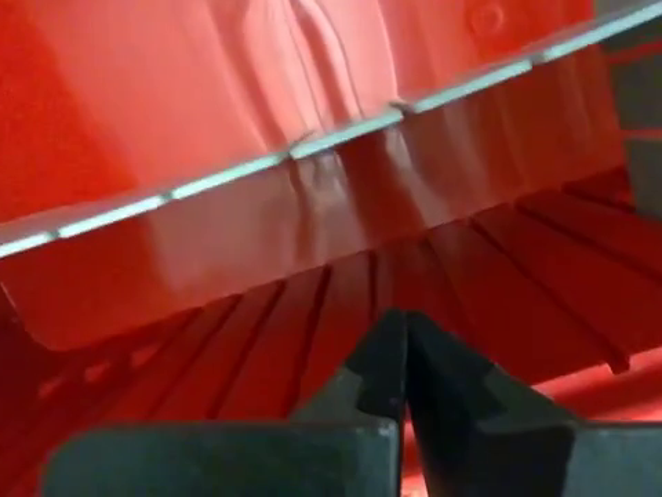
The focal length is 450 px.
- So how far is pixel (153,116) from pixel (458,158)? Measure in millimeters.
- 196 mm.
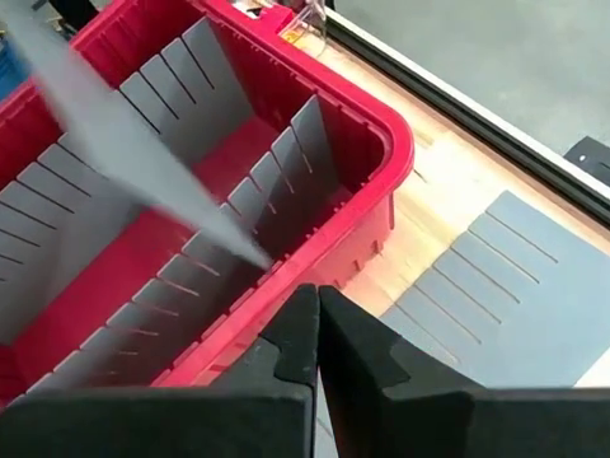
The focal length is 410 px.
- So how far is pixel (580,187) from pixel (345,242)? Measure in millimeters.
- 312 mm.
